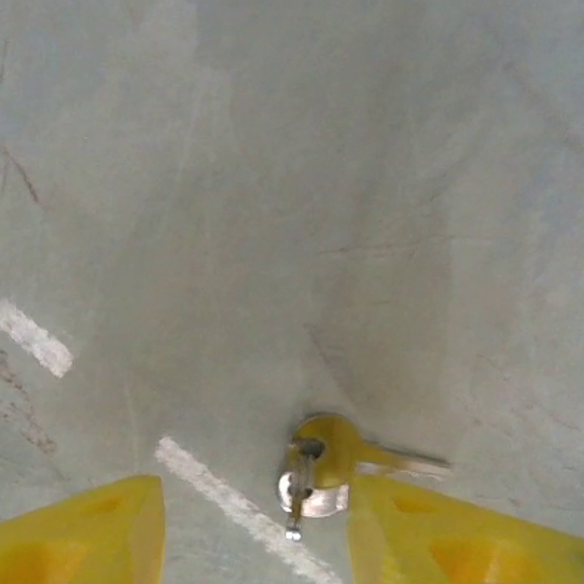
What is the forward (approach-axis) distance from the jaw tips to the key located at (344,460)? 1.2 centimetres along the approach axis.
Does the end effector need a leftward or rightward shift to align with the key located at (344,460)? right
